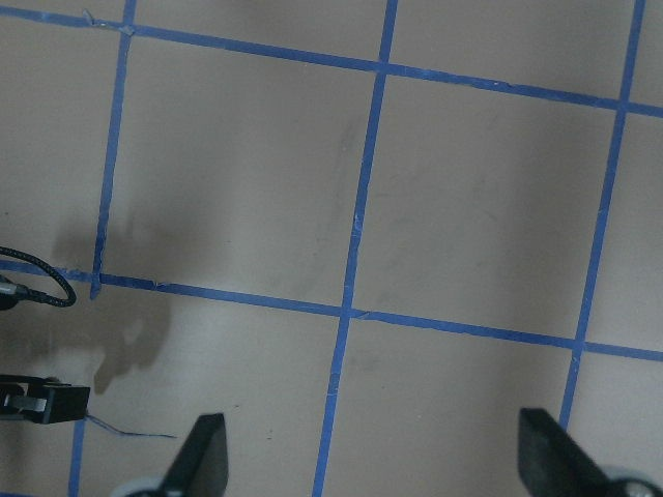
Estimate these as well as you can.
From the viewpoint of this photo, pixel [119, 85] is 45.1 cm away.
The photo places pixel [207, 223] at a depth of 46.4 cm.
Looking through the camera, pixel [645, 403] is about 49.0 cm away.
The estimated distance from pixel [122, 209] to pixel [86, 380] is 17.5 cm.
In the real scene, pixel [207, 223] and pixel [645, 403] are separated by 48.1 cm, point to point.
